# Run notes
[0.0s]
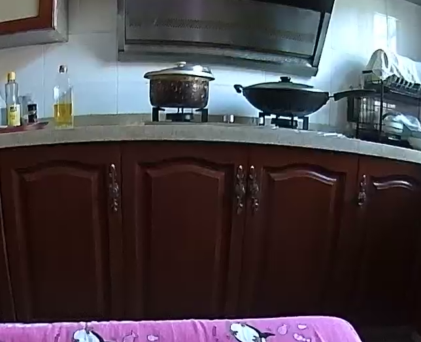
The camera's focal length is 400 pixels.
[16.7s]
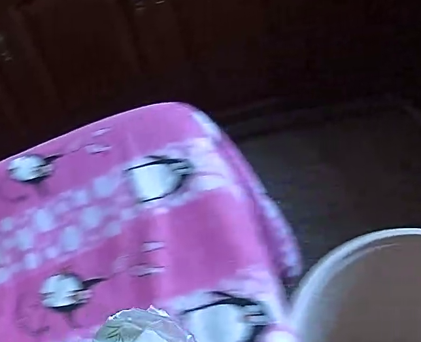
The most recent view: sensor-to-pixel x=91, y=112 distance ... 1.23 metres
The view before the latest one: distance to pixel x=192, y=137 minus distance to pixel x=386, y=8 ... -0.63 metres
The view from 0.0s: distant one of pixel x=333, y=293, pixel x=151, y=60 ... pixel x=151, y=60
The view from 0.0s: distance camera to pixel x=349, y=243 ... 1.42 metres
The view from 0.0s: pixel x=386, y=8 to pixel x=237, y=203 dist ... 1.46 metres
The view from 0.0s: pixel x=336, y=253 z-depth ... 1.42 metres
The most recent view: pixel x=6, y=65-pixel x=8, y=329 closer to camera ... pixel x=8, y=329
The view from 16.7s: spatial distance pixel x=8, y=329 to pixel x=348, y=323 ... 0.35 metres
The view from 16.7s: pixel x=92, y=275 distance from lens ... 0.28 metres
